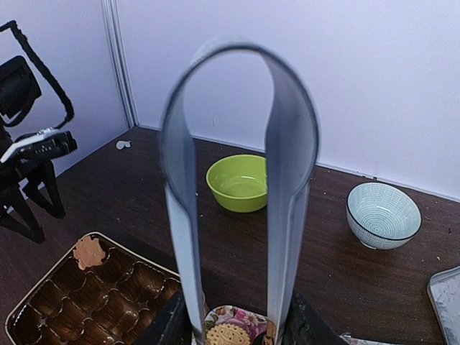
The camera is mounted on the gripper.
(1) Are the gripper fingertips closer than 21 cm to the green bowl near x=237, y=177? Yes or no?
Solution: No
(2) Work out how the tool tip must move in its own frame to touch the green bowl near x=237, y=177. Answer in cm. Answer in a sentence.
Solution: Using the gripper's own axes, the move from the fingertips to the green bowl near x=237, y=177 is 0.4 cm to the right, 9.2 cm down and 31.7 cm forward.
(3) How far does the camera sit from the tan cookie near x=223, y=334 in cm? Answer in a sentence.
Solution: Along the camera's viewing axis, the tan cookie near x=223, y=334 is 20.3 cm out.
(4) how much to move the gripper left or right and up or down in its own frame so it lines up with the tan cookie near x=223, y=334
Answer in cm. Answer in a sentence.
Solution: To line the gripper up with the tan cookie near x=223, y=334 in its own frame, it should move 1.2 cm to the left and 14.2 cm down.
